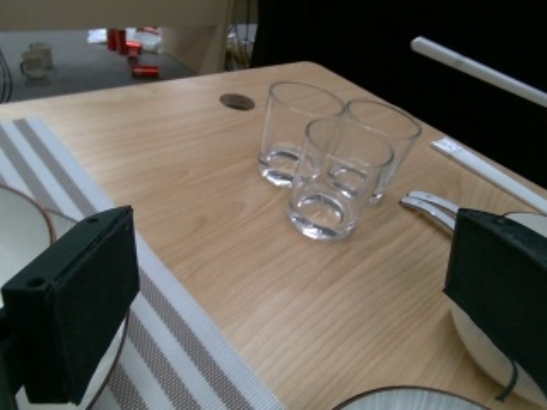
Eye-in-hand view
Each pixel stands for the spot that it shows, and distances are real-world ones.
What's the spatial distance between the spot at pixel (139, 173) and the spot at pixel (86, 195)?
~5.4 cm

How much more distant than the spot at pixel (364, 349) is the spot at pixel (86, 195)?
~4.8 cm

how far apart the spot at pixel (86, 205) and the spot at pixel (88, 163)
~6.0 cm

Seen from the camera, which is farther off, the spot at pixel (26, 342) or the spot at pixel (88, 163)?
the spot at pixel (88, 163)

From this vantage point, how far off is the spot at pixel (86, 205)?
~29.5 cm

How much distance separates the camera from the spot at pixel (139, 173)?
~34.1 cm

In this picture, how far from the camera is the spot at pixel (185, 144)?
~39.4 cm

